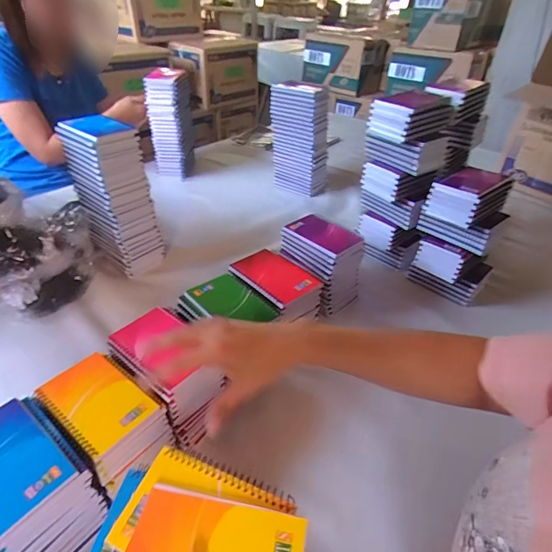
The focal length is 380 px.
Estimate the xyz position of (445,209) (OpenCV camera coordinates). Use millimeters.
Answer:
(296, -116, 669)

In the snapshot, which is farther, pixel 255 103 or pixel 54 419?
pixel 255 103

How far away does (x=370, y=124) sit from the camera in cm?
70.9

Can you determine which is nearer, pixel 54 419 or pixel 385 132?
pixel 54 419

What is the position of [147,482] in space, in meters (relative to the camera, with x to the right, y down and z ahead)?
(-0.111, 0.177, 0.329)

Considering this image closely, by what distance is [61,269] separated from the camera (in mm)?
700

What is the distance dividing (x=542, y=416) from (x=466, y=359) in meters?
0.075

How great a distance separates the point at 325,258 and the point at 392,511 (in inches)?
14.55

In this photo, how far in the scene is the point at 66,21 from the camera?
3.302ft

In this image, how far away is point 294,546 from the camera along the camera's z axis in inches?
10.97

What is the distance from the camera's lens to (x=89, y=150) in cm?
63.7

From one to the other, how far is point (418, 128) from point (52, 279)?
27.64 inches

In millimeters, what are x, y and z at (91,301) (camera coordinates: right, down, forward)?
(-342, 48, 711)

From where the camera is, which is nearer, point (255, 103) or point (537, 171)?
point (537, 171)

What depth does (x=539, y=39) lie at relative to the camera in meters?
1.588

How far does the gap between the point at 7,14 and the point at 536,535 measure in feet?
4.278

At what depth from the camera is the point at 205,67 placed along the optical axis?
1752 mm

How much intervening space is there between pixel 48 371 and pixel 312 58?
216.3 centimetres

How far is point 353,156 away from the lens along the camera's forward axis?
4.290ft

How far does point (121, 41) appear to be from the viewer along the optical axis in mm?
1661

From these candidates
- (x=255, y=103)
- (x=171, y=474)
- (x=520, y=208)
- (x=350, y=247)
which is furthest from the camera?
(x=255, y=103)

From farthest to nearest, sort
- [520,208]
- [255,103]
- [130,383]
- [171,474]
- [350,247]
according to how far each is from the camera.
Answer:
1. [255,103]
2. [520,208]
3. [350,247]
4. [130,383]
5. [171,474]

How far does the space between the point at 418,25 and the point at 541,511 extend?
216.1 cm
